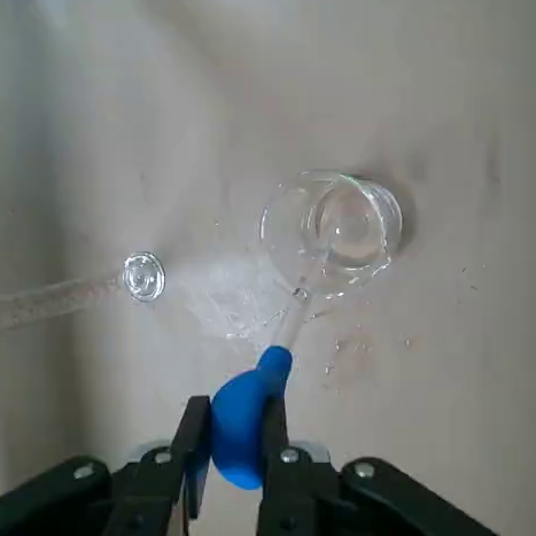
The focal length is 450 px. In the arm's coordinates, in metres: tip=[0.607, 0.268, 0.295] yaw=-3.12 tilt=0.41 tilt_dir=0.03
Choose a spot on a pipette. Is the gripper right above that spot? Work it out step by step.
Pipette: pixel (242, 421)
Where the gripper would land: (377, 285)
Offset right in the image ≈ 0.008 m (as if seen from straight overhead; perspective puts the point's pixel left of the landing spot)
Offset up in the image ≈ 0.007 m (as if seen from straight overhead; perspective puts the point's pixel below the landing spot)
Image right, in the arm's axes = (cos(yaw), sin(yaw)) = (cos(-3.12), sin(-3.12)) = (-1.000, -0.022)
Image up, in the arm's axes = (-sin(yaw), cos(yaw)) = (0.022, -1.000)
Move = offset right × image right + offset up × image up = 0.008 × (-1.000, -0.022) + 0.007 × (0.022, -1.000) = (-0.008, -0.007) m
Goal = tip + move = (0.607, 0.268) + (-0.008, -0.007) = (0.599, 0.261) m
Length of the move = √((-0.008)² + (-0.007)²) = 0.011 m
Lined up (within 0.02 m)? 0.011 < 0.02, so yes
